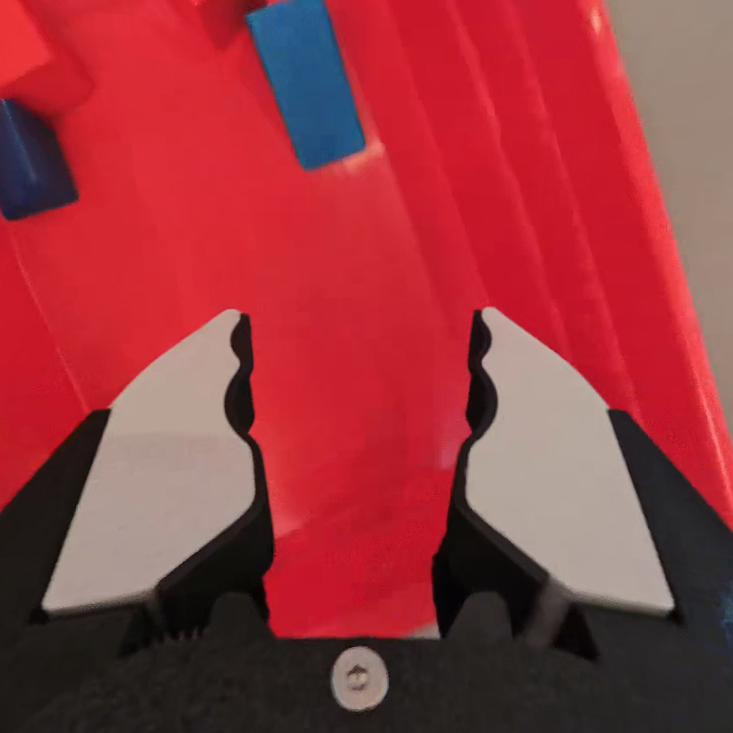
### How far does pixel (x=69, y=370) lie from the point of view of this shot?
Options: 8.0 inches | 14.2 inches
8.0 inches

### In this picture, how far from the camera is pixel (x=33, y=123)?
Options: 3.8 inches | 6.9 inches
6.9 inches

### What distance is pixel (x=522, y=77) from the camera at?
Options: 8.9 inches | 5.3 inches | 3.1 inches
5.3 inches

### the depth at pixel (x=322, y=86)?
Options: 7.3 inches | 12.6 inches
7.3 inches

### Camera-to-pixel (x=458, y=125) range?
Options: 3.2 inches | 7.0 inches | 15.2 inches | 1.5 inches
7.0 inches

